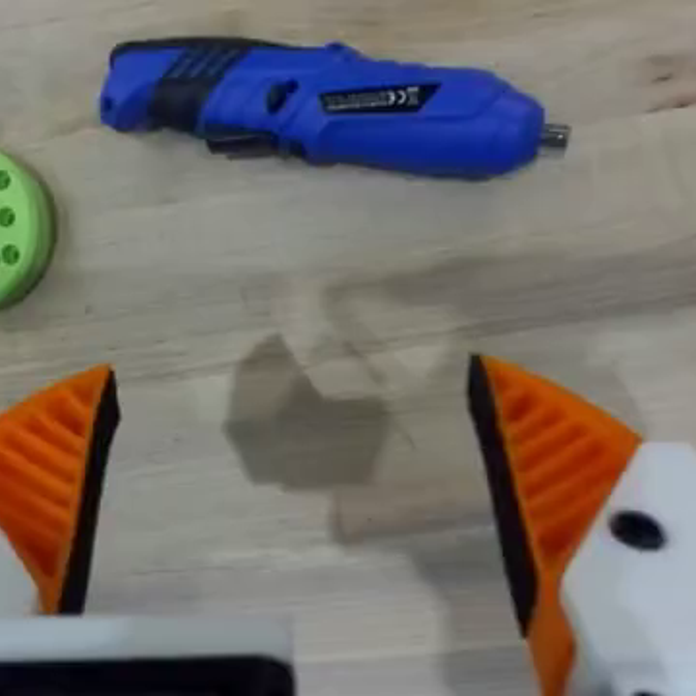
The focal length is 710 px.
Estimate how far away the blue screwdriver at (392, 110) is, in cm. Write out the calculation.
Physical size: about 21.7 cm
Opposite edges: (105, 81), (568, 128)
Size in pixels = sqrt((568 - 105)^2 + (128 - 81)^2) = 465 px
Distance from the camera = focal length * physical size / size in pixels = 710 * 21.7 / 465 = 33.1 cm
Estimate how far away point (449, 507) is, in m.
0.339
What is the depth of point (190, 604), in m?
0.357
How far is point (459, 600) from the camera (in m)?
0.337
